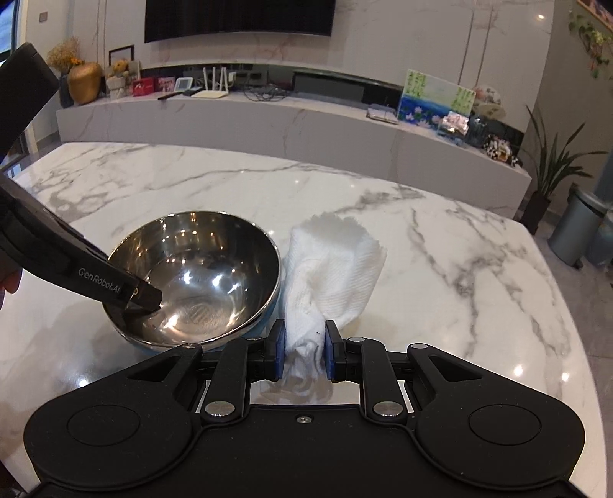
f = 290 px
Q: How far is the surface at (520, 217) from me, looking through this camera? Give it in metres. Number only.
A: 1.34
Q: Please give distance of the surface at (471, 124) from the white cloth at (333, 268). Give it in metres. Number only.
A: 1.55
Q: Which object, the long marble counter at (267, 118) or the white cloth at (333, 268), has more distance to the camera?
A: long marble counter
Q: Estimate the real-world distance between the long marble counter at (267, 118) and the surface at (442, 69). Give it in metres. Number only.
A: 0.98
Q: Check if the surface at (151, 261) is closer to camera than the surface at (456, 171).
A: yes
